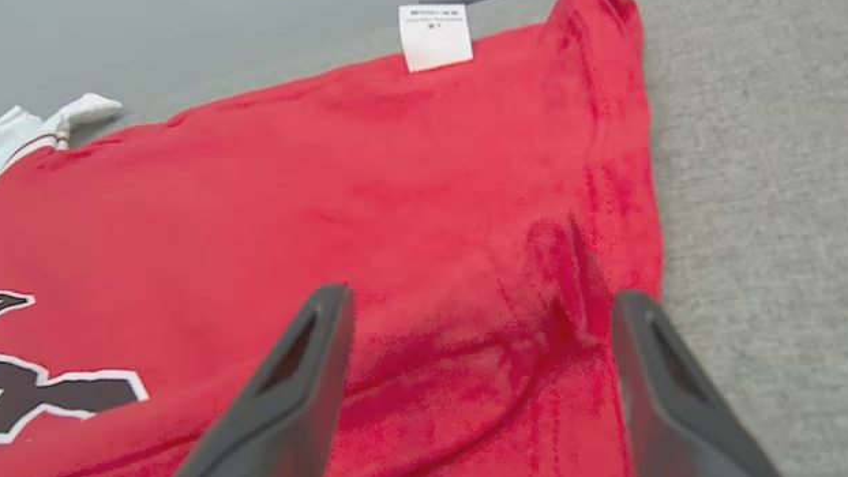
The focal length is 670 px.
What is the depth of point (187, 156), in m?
0.268
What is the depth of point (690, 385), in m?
0.088
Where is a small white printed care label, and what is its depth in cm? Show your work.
Pixel: (431, 23)
Endpoints: (400, 40), (468, 29)
Size in the image = √((468 − 400)² + (40 − 29)²) = 69 px
Actual size ≈ 2.5 cm
Depth = focal length × actual size / size in the image = 670 × 2.5 / 69 = 24.3 cm
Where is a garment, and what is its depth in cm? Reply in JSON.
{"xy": [12, 337], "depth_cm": 22.0}
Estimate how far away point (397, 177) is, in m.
0.214
